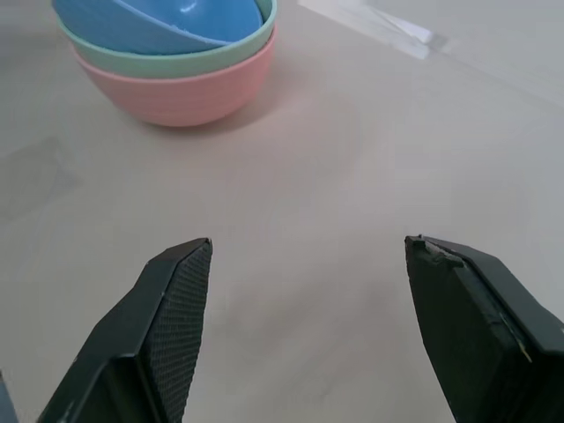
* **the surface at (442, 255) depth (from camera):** 8 cm.
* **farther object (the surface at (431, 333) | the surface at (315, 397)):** The surface at (315, 397).
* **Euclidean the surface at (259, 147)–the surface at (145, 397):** 20 cm.
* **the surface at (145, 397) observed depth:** 6 cm.
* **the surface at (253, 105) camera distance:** 27 cm.
